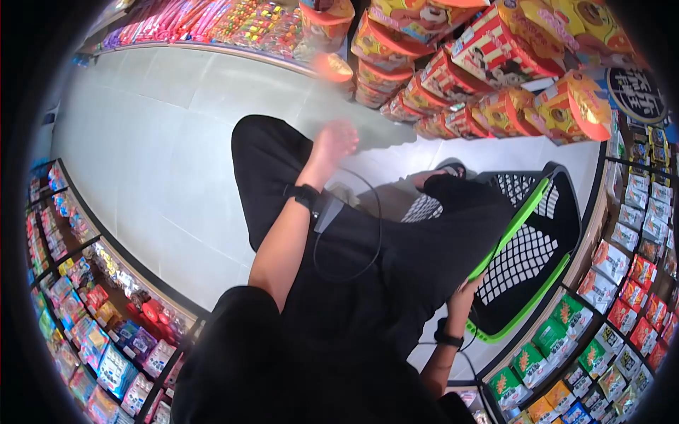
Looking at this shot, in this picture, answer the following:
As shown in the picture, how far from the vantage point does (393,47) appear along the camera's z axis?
0.249 m

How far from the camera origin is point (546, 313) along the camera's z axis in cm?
120.5

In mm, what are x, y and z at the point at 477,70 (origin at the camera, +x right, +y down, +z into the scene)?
(148, -193, 197)

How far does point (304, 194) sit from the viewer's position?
34.2 centimetres

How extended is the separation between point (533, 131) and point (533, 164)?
0.995 metres

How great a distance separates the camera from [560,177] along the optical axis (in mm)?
482

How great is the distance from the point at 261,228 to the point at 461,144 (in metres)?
0.930

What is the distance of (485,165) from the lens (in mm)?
938

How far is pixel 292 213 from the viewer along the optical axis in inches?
12.88

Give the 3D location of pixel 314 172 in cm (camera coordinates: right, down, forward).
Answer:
(-7.7, -8.4, 35.5)

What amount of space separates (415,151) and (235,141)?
2.408ft

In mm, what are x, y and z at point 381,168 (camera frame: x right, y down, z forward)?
(84, -222, 880)

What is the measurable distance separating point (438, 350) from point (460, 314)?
0.092 m

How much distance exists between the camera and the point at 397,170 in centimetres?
90.3

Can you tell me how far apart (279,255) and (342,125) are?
0.284m

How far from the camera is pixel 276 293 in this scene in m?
0.301

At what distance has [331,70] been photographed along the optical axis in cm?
48.3

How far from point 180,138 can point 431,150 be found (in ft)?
4.297
